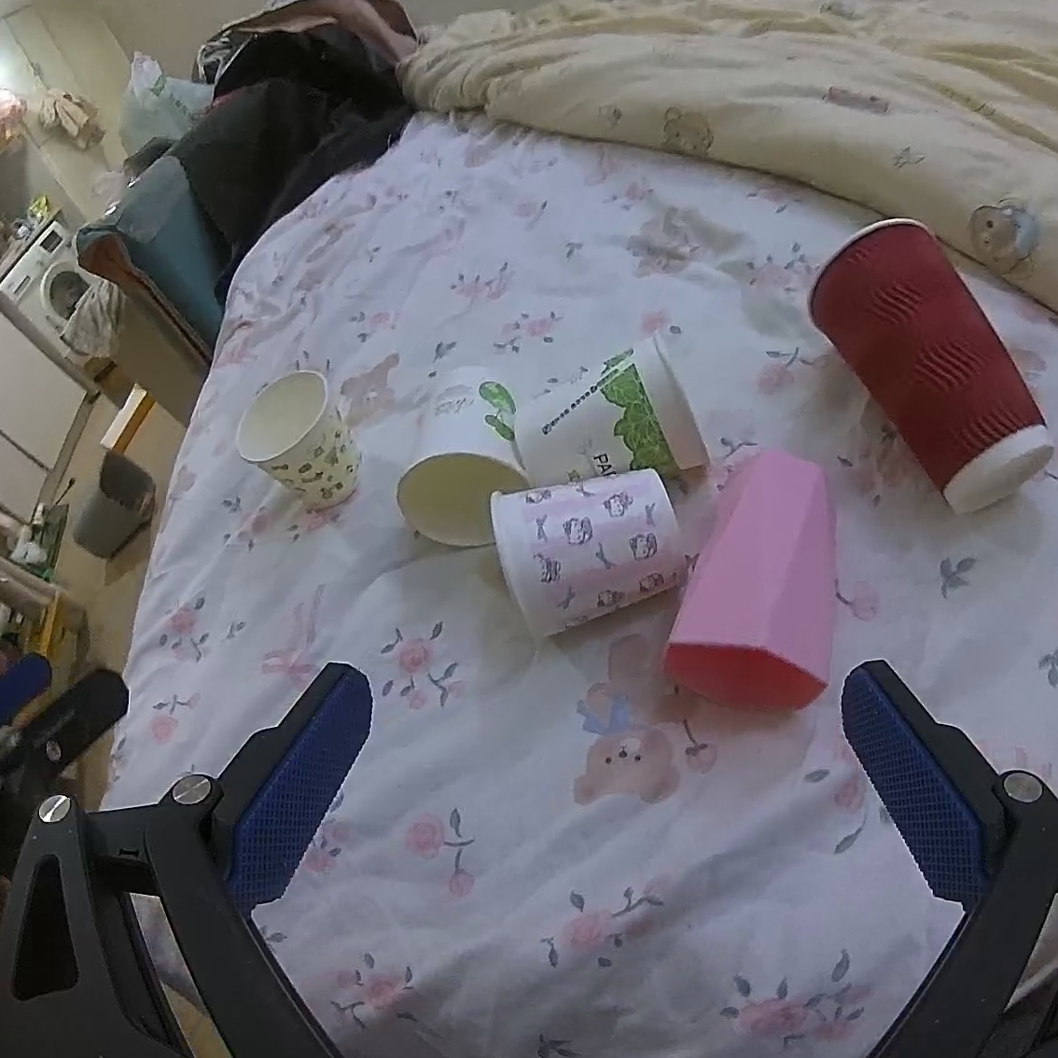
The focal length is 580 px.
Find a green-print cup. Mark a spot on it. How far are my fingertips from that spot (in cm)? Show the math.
Where the fingertips would meet: at (610, 663), depth: about 12.9 cm
Green-print cup: at (626, 416), depth: about 25.2 cm
Forward = object depth - fingertip depth = 25.2 - 12.9 = 12.3 cm
Right of the fingertips: about 0.8 cm
Down from the fingertips: about -7.6 cm
Distance = sqrt(forward^2 + right^2 + down^2) = sqrt(12.3^2 + 0.8^2 + (-7.6)^2) = 14.5 cm
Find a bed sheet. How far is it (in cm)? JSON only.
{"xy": [771, 959], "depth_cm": 15.7}
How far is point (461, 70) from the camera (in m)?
0.632
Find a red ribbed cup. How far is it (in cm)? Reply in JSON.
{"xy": [890, 298], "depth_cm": 22.7}
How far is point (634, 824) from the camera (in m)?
0.206
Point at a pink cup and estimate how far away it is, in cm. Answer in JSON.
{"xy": [750, 639], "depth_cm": 18.3}
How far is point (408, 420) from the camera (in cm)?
37.1
